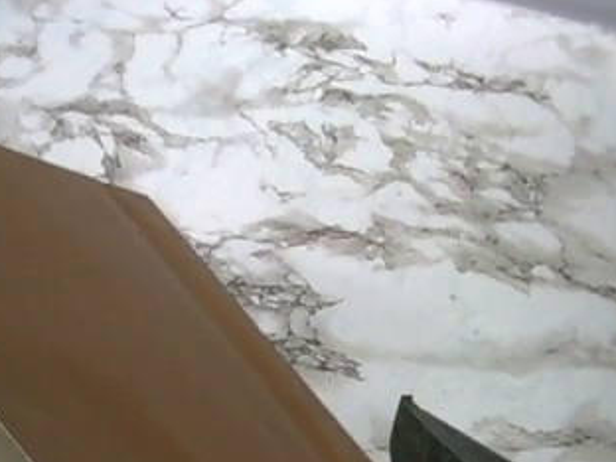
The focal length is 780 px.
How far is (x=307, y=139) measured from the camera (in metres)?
0.604

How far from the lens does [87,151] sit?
0.619 metres

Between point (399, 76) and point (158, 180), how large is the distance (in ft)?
0.661

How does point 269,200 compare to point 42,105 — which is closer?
point 269,200

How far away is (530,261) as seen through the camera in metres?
0.533

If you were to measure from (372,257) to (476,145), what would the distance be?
0.383ft

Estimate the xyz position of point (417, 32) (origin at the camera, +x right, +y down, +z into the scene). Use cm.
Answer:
(8.3, -15.4, 65.0)

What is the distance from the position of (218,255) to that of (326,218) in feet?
0.268

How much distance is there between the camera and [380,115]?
0.609 meters

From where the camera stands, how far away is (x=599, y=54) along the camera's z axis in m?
0.620

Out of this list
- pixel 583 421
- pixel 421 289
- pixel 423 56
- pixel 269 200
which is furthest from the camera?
pixel 423 56

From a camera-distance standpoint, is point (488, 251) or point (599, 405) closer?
point (599, 405)

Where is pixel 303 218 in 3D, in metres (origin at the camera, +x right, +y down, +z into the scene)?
(-0.005, -0.008, 0.567)

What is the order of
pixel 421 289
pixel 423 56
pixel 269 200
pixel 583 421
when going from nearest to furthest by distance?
1. pixel 583 421
2. pixel 421 289
3. pixel 269 200
4. pixel 423 56

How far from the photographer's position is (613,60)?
0.617m

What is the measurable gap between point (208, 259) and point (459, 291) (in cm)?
17.3

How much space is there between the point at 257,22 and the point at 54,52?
0.590 feet

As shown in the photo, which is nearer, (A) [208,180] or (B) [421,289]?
(B) [421,289]

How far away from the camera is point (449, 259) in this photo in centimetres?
53.9

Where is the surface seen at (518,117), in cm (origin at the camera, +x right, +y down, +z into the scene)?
(14.9, -7.9, 59.6)

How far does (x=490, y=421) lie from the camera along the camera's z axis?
1.567ft

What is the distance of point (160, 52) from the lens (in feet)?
2.189

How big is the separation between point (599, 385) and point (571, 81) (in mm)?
236
